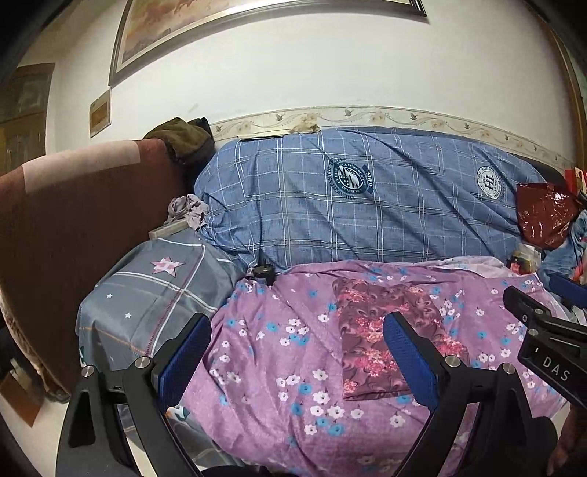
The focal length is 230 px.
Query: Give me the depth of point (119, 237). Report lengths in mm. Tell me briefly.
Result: 601 mm, roughly.
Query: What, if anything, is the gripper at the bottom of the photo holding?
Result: Nothing
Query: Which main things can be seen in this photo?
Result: A bed with a flowered cover, a blue checked cloth over the headboard, a brown cloth-draped object, framed pictures on the wall and parts of grippers.
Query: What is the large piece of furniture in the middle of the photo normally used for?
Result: Sleeping or resting
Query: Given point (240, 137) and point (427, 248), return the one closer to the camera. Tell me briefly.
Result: Point (427, 248), I think.
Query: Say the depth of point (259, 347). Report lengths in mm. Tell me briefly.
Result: It's roughly 460 mm from the lens.
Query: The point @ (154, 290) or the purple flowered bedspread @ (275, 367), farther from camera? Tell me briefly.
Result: The point @ (154, 290) is further.
